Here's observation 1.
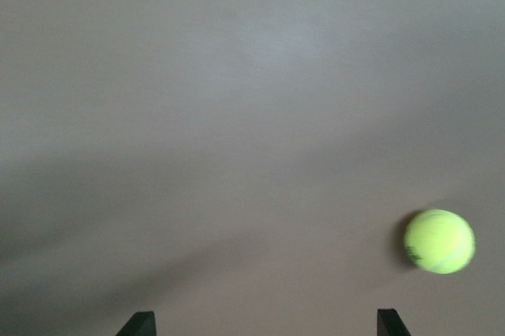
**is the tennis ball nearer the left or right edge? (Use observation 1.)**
Right.

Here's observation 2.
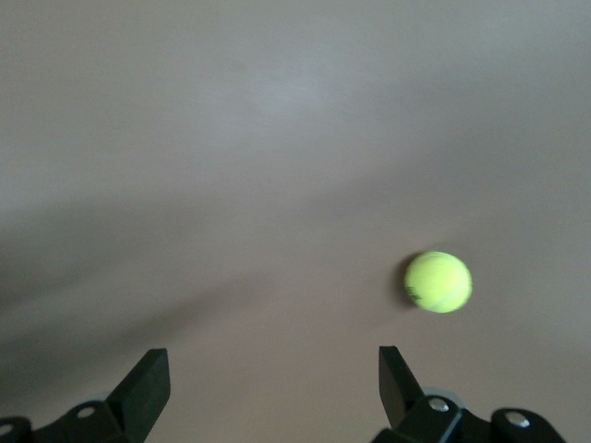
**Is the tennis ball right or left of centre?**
Right.

